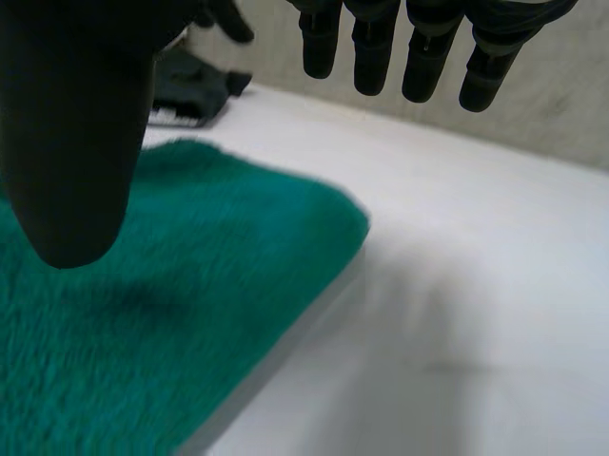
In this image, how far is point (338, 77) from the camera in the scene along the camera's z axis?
71.0cm

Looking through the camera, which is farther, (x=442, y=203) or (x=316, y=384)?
(x=442, y=203)

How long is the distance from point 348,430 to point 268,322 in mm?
60

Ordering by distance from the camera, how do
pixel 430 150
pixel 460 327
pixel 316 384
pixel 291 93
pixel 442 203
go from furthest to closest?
1. pixel 291 93
2. pixel 430 150
3. pixel 442 203
4. pixel 460 327
5. pixel 316 384

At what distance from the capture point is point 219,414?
0.143 metres

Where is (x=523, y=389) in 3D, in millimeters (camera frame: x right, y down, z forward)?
(101, 75, 169)

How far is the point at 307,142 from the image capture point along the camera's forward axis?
1.507 feet

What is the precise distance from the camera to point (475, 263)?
257mm

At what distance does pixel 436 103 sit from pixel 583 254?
0.404 metres

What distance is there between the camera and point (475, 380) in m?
0.171

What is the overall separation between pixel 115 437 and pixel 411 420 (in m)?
0.110

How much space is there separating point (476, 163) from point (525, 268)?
24.7 centimetres

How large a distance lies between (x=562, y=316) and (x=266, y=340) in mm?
175

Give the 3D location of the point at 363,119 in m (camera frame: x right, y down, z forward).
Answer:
(0.104, -0.178, 0.631)

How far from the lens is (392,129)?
1.938ft

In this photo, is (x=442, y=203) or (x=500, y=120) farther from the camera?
(x=500, y=120)

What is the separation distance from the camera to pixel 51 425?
12.6cm

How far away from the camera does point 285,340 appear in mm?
179

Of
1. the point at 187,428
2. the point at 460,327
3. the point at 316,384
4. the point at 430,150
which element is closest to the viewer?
the point at 187,428

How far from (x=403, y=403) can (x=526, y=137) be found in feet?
1.795

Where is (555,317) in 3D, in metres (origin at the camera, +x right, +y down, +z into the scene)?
(0.148, 0.054, 0.216)

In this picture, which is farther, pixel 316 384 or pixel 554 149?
pixel 554 149

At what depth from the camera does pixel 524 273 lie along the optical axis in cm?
25.4
